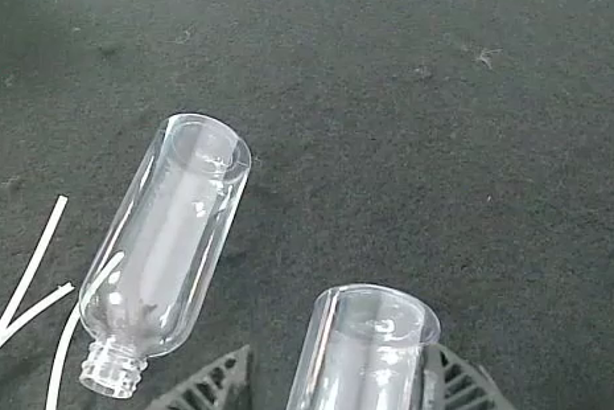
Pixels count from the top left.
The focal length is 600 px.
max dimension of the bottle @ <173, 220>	11.0 centimeters.
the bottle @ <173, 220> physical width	4.0 centimeters.
